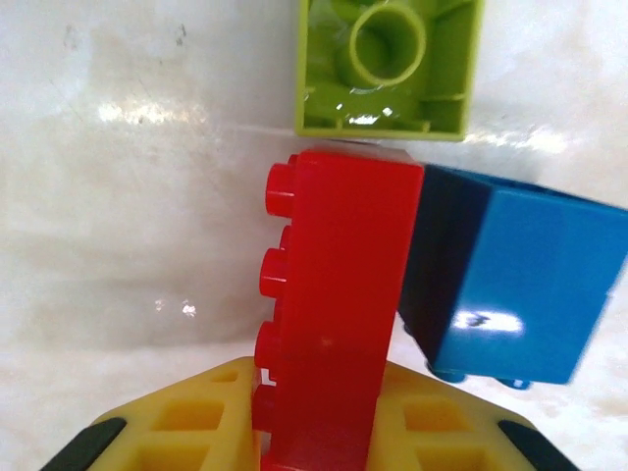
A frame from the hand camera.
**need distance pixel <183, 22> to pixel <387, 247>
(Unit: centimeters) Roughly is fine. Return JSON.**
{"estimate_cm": 6}

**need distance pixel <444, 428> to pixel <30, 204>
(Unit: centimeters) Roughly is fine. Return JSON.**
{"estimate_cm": 10}

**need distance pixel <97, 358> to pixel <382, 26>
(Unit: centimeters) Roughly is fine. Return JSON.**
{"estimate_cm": 11}

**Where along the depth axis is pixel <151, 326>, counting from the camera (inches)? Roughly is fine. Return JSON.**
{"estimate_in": 4}

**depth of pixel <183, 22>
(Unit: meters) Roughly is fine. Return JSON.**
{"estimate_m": 0.08}

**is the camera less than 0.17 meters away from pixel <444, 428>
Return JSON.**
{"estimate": true}

